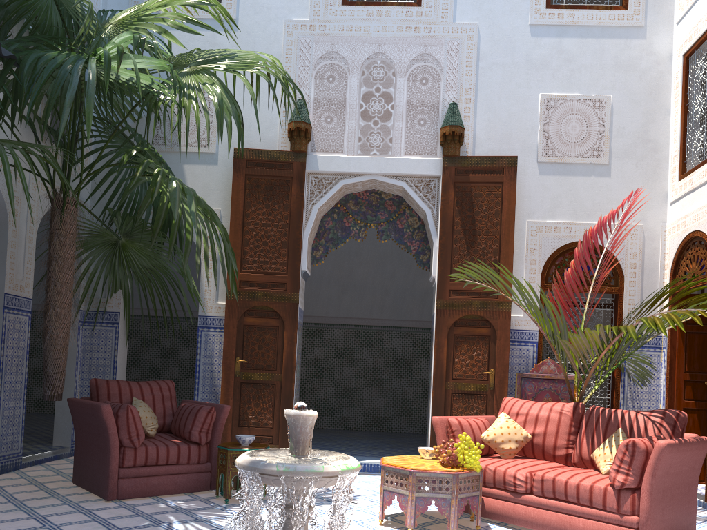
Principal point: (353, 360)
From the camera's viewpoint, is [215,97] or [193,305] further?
[193,305]

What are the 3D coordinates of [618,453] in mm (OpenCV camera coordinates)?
(1235, 432, 2820)

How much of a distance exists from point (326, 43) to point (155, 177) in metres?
2.36

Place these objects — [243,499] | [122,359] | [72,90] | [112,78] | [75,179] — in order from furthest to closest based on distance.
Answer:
[122,359] > [75,179] > [112,78] > [72,90] > [243,499]

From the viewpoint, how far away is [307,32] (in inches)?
193

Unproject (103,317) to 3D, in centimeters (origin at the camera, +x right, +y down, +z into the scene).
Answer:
(-204, -35, 492)

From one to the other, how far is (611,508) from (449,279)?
7.73 feet

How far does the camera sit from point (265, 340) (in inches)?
188

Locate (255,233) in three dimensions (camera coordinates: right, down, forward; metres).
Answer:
(-0.77, -1.00, 4.78)

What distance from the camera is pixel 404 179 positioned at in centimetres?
485

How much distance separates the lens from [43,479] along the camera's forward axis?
389cm

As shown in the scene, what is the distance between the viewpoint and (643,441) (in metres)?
2.78

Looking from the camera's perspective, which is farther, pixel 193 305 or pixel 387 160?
pixel 193 305

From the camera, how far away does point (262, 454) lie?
196 cm

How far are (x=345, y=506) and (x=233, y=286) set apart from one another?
241cm

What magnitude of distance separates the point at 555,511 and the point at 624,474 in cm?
42

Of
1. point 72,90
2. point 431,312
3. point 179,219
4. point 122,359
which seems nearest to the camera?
point 72,90

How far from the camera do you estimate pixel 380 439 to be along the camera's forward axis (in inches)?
261

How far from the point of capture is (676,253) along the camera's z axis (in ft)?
14.9

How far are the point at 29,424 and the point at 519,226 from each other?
5333 mm

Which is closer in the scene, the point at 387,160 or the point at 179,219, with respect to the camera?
the point at 179,219

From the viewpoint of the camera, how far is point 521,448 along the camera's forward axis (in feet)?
11.8

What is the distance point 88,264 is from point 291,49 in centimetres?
239
